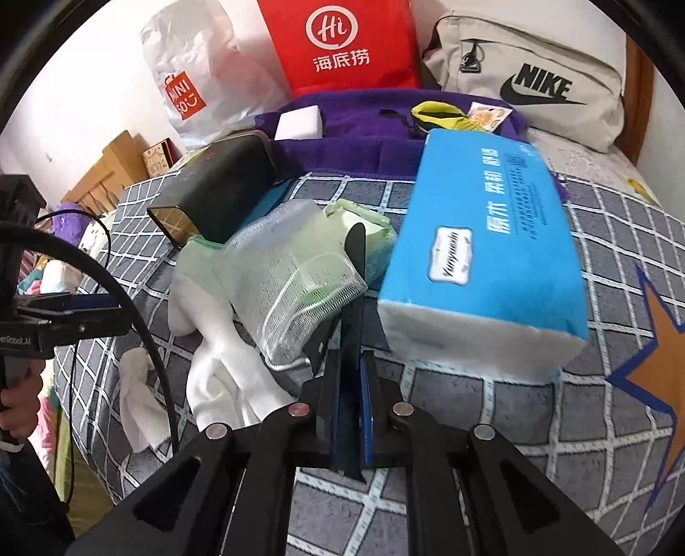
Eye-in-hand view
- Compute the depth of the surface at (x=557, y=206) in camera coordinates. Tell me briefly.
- Close to 97 mm.
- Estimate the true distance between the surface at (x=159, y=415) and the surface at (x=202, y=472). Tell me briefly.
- Looks like 128 mm.
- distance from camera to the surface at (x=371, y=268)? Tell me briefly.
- Roughly 157 mm from the viewpoint.
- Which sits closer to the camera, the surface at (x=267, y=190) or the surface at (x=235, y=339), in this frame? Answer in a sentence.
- That's the surface at (x=235, y=339).
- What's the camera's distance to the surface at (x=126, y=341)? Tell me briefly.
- About 175 mm from the camera.
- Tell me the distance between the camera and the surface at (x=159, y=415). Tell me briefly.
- Roughly 129 mm from the viewpoint.
